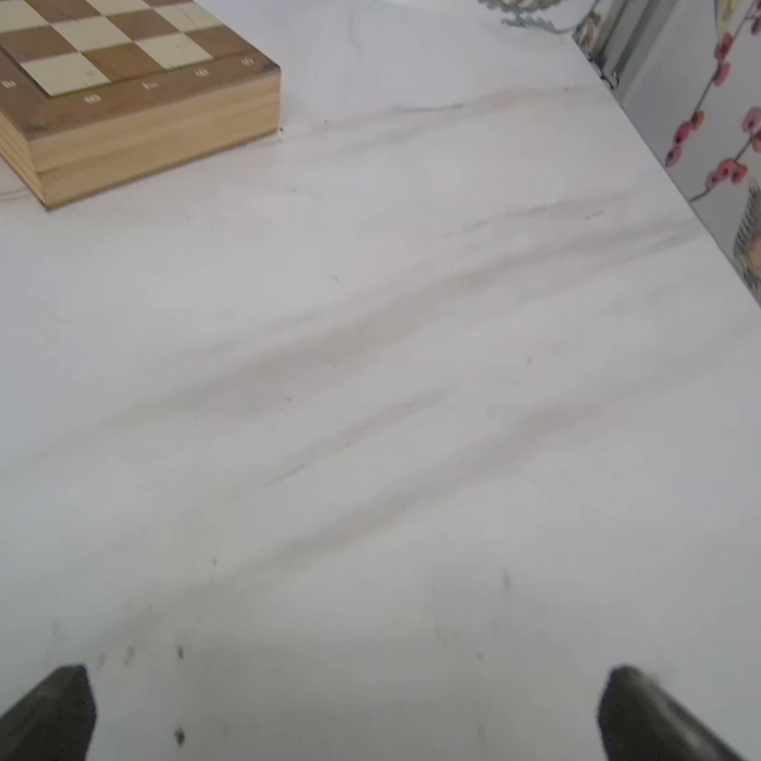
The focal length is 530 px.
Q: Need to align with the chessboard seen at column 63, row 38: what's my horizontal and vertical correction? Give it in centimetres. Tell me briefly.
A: Translate 13.4 cm left and 12.0 cm up.
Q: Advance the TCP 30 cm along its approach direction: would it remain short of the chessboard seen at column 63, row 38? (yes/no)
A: No
